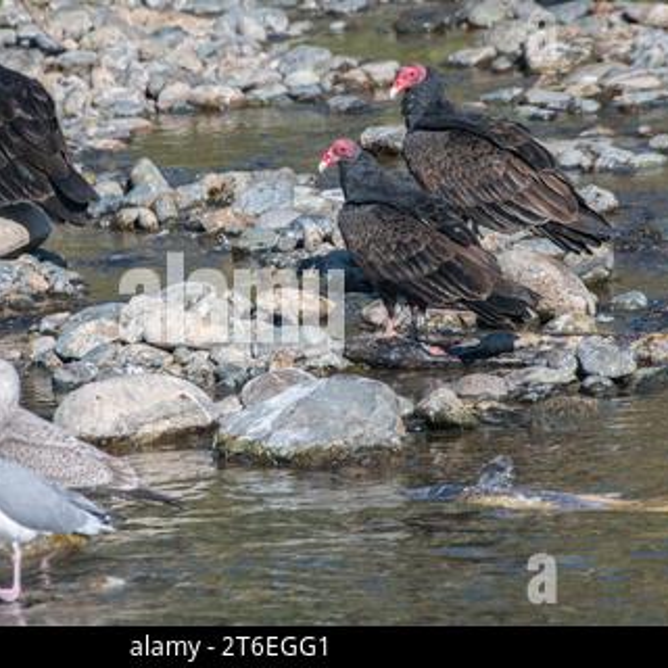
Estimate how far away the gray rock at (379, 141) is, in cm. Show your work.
Edges: (359, 138), (403, 140)
Physical size ≈ 37.1 cm
Size in the image = √((403 - 359)² + (140 - 138)²) = 44 px
Focal length ≈ 2250 px
Distance = focal length · physical size / size in the image = 2250 · 37.1 / 44 = 1897.2 cm
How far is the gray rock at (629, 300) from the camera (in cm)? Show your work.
Edges: (609, 303), (647, 298)
Physical size ≈ 24.3 cm
Size in the image = √((647 - 609)² + (303 - 298)²) = 38 px
Distance = focal length · physical size / size in the image = 2250 · 24.3 / 38 = 1438.8 cm
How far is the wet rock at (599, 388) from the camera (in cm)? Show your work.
Edges: (579, 389), (619, 389)
Physical size ≈ 21.9 cm
Size in the image = 619 - 579 = 40 px
Distance = focal length · physical size / size in the image = 2250 · 21.9 / 40 = 1231.9 cm
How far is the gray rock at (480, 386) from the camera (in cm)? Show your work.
Edges: (452, 386), (509, 387)
Physical size ≈ 31.1 cm
Size in the image = √((509 - 452)² + (387 - 386)²) = 57 px
Distance = focal length · physical size / size in the image = 2250 · 31.1 / 57 = 1227.6 cm
